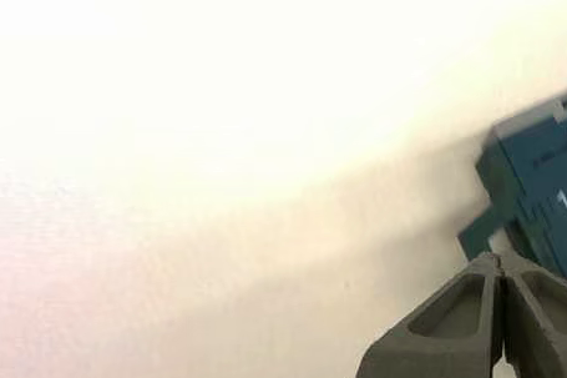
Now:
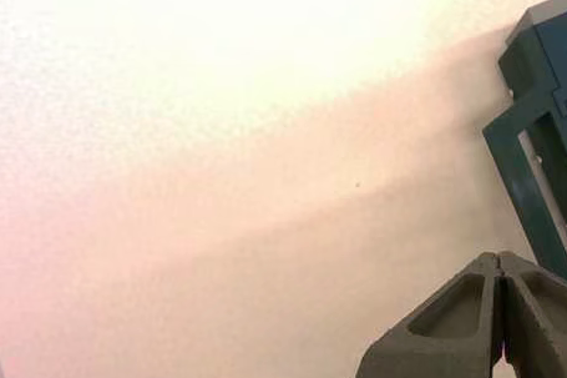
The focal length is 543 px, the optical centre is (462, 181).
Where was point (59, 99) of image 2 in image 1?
[74, 214]
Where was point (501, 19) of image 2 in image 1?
[475, 127]
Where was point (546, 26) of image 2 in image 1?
[510, 142]
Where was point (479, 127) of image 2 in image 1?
[455, 229]
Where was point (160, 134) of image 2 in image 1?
[164, 243]
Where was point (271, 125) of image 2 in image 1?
[266, 231]
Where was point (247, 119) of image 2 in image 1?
[245, 226]
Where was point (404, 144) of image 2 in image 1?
[390, 244]
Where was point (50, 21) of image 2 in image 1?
[70, 145]
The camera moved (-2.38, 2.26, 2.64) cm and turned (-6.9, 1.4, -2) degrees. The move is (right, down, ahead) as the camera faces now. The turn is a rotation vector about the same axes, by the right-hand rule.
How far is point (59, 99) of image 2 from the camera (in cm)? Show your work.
Same point in image 1: (74, 214)
Lens distortion: too large to triangulate
Depth ≈ 35.8 cm
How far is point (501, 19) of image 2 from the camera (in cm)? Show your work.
Same point in image 1: (475, 127)
Lens distortion: small
Corrected for the turn = (475, 127) rotated by (6.9, -1.4, 2) degrees = (465, 60)
Shift in y = 60 - 19 = 41 px
Pixels from centre = 60 - 181 = -121 px
Depth = (focal length * move down - pixels from centre * move ahead) / shift = (543 * 2.26 - (-121) * 2.64) / 41 = (1227.18 - (-319.44)) / 41 = 1546.62 / 41 = 37.7 cm
